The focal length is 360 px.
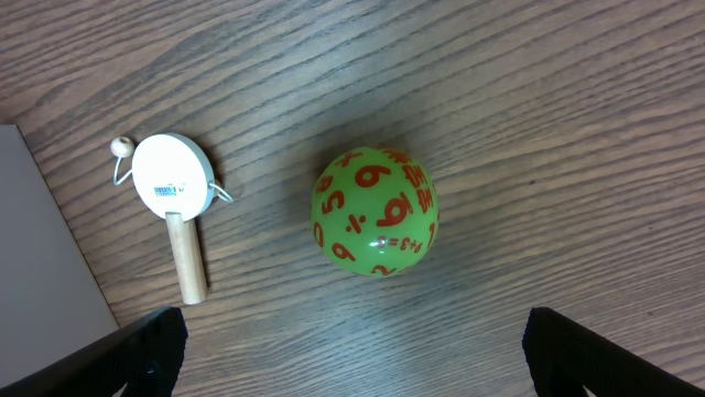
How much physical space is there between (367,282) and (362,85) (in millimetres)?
122

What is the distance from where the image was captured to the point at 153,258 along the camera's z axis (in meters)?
0.225

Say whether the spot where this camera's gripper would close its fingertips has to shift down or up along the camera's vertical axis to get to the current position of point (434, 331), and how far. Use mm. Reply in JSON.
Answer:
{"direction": "down", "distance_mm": 56}

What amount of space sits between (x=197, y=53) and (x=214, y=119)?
0.120 feet

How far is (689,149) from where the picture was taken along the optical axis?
0.213 meters

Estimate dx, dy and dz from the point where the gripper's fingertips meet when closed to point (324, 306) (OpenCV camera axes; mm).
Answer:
(-16, 37, 139)

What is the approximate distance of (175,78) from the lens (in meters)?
0.200

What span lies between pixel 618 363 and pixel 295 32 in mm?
194

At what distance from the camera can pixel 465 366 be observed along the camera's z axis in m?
0.246

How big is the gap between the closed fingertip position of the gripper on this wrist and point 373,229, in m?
0.061

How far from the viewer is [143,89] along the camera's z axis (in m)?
0.201

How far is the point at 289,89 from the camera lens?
202 millimetres

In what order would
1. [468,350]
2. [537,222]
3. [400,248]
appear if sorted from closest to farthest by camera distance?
1. [400,248]
2. [537,222]
3. [468,350]

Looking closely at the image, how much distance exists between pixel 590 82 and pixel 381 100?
0.121m

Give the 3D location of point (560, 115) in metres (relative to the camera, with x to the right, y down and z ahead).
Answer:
(0.123, -0.048, 0.207)

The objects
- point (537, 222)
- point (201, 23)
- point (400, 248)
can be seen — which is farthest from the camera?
point (537, 222)

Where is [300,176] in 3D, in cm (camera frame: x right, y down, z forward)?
(-2.9, -1.2, 21.4)

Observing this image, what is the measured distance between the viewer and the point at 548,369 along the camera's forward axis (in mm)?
84

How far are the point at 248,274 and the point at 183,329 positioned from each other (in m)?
0.135

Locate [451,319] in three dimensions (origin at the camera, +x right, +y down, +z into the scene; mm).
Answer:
(68, 81, 238)

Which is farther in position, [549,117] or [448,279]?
[448,279]

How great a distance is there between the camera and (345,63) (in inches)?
7.85

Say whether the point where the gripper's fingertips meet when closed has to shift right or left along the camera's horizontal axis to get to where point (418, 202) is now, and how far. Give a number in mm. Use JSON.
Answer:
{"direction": "right", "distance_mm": 30}

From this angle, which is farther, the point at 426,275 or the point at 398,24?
the point at 426,275

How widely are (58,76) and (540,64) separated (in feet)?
0.891

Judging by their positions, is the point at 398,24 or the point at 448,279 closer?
the point at 398,24

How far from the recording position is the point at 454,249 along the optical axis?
0.226 meters
